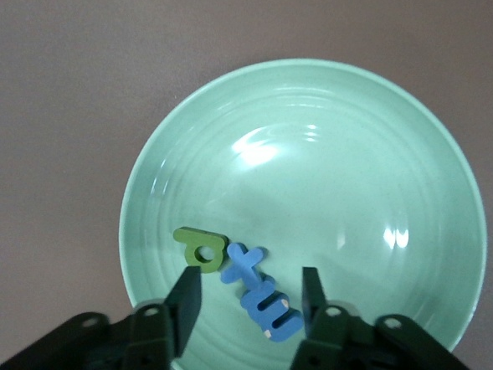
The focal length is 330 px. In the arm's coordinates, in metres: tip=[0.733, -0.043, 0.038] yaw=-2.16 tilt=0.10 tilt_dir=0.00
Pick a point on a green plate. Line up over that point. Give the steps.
Green plate: at (335, 135)
Where the gripper would land: (256, 275)
Offset right in the image ≈ 0.049 m
Offset up in the image ≈ 0.083 m
Image right, in the arm's axes = (cos(yaw), sin(yaw)) = (cos(-2.16), sin(-2.16)) = (-0.556, -0.831)
Image up, in the arm's axes = (-sin(yaw), cos(yaw)) = (0.831, -0.556)
Move = offset right × image right + offset up × image up = 0.049 × (-0.556, -0.831) + 0.083 × (0.831, -0.556) = (0.042, -0.087) m
Target = tip + move = (0.733, -0.043) + (0.042, -0.087) = (0.775, -0.130) m
Length of the move = √(0.042² + (-0.087)²) = 0.097 m
Lined up before the move (within 0.02 m)? 0.097 ≥ 0.02, so no
